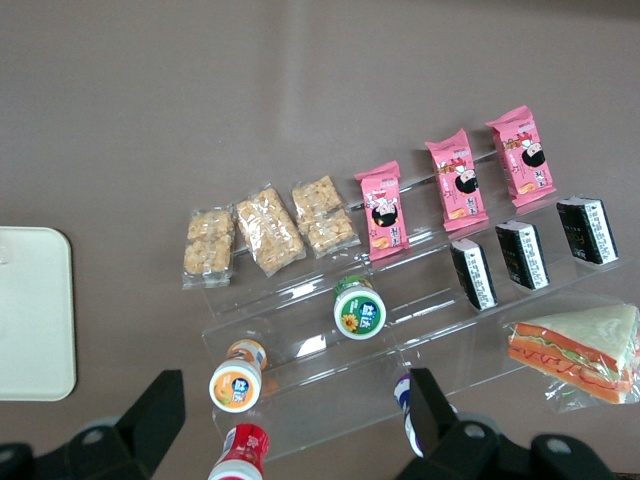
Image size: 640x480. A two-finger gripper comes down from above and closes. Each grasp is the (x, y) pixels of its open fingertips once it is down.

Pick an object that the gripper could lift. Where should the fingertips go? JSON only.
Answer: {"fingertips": [[326, 317], [388, 295]]}

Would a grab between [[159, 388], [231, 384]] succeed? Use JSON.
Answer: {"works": false, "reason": "finger_hits_object"}

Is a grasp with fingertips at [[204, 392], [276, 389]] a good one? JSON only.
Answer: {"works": true}

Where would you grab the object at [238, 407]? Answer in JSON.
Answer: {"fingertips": [[210, 363], [270, 389]]}

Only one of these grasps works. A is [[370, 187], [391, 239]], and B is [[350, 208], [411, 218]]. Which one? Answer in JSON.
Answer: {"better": "B", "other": "too_narrow"}

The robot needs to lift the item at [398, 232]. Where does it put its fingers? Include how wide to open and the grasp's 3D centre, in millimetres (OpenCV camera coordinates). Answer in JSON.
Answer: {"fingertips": [[357, 220], [405, 210]], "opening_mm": 68, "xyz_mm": [78, -35, 532]}

